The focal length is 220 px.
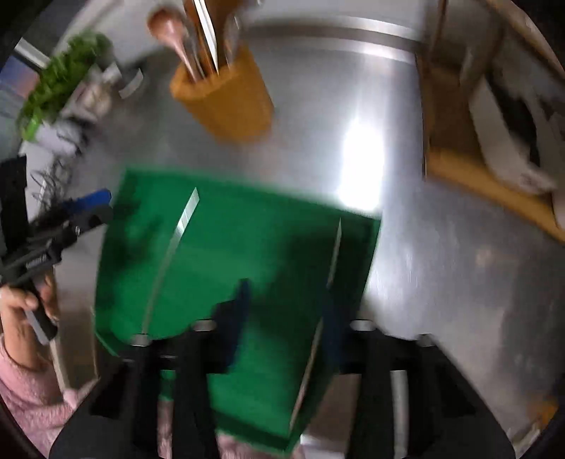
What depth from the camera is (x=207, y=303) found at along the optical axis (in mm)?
211

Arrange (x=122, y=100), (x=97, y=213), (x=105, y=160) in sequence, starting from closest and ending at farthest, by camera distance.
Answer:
(x=97, y=213), (x=105, y=160), (x=122, y=100)

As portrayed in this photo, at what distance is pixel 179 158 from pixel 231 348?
27.0 cm

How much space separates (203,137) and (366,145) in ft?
0.675

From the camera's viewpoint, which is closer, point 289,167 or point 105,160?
point 289,167

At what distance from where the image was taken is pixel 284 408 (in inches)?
6.90

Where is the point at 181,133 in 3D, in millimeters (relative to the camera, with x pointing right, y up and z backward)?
(-150, 146, -272)

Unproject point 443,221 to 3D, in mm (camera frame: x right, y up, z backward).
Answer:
(166, 11, -180)

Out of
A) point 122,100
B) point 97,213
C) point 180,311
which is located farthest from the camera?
point 122,100

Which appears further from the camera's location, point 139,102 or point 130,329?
point 139,102

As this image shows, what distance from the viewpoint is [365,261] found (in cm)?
15.5

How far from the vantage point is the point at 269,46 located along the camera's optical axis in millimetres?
269

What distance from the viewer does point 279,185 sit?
224 millimetres

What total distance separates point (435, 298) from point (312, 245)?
0.459 ft

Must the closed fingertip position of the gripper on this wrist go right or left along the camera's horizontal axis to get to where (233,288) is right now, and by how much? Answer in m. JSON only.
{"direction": "left", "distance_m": 0.050}

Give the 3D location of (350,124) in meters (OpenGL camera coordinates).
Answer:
(0.078, 0.123, -0.217)

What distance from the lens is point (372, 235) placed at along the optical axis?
156mm

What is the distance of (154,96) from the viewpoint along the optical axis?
0.316 m

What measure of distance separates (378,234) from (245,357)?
172 mm

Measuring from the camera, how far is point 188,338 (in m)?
0.069

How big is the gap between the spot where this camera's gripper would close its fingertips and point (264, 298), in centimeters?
7.7

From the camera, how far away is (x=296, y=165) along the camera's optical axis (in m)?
0.223

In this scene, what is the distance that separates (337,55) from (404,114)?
0.143 m

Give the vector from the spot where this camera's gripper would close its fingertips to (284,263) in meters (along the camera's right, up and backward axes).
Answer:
(0.000, 0.008, -0.071)

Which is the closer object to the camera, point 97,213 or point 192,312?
point 97,213

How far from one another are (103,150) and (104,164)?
0.048 metres

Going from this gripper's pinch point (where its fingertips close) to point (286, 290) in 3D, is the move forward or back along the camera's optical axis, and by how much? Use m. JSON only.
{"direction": "forward", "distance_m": 0.066}
